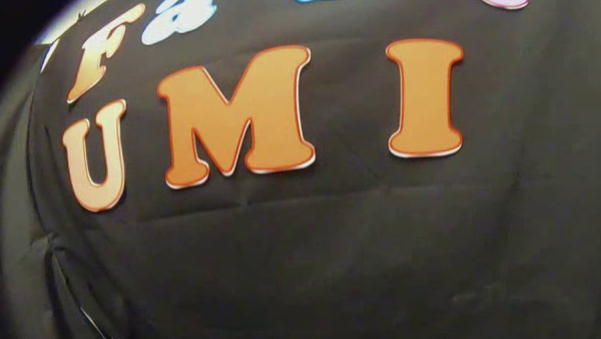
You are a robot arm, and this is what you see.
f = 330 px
Is pixel (568, 89) in excess of 0.29m from the lens? Yes or no?
Yes.
So how far is pixel (387, 272) from pixel (280, 86)?
0.585m.
is pixel (490, 156) further away than 1.7m from cam
Yes or no?
No.
Tell me how far into the scene pixel (521, 132) sits, measured from the camera.
0.671m.
Based on this photo, what's the distance between pixel (568, 89) and pixel (490, 156)?
0.317m.
I'm wondering how far pixel (385, 207) is from pixel (521, 132).
0.399m.
